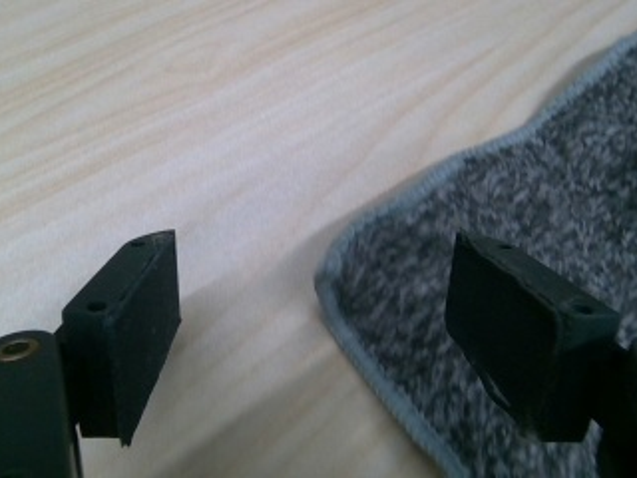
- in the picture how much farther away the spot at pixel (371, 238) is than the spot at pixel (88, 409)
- 64 millimetres
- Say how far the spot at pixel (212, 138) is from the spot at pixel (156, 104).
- 22 millimetres
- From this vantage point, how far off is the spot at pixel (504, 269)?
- 82 millimetres
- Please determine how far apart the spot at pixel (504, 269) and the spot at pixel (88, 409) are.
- 75 millimetres
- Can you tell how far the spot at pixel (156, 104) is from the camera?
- 136 millimetres
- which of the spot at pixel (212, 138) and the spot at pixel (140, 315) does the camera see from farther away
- The spot at pixel (212, 138)
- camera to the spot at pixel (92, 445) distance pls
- 96 millimetres
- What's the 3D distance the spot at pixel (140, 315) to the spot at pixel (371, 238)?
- 74 millimetres
